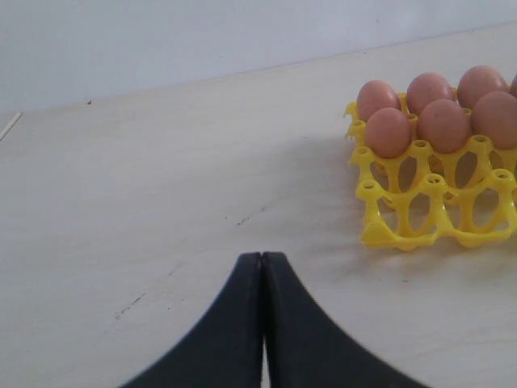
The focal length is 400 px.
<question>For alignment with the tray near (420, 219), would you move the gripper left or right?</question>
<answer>right</answer>
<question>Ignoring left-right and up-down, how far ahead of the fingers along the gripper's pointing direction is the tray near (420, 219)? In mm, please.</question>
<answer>199 millimetres</answer>
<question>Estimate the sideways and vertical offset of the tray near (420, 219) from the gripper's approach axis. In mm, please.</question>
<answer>135 millimetres right, then 79 millimetres down</answer>
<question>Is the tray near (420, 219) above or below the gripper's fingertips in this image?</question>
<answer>above</answer>
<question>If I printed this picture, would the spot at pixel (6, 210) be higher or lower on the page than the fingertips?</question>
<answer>higher</answer>
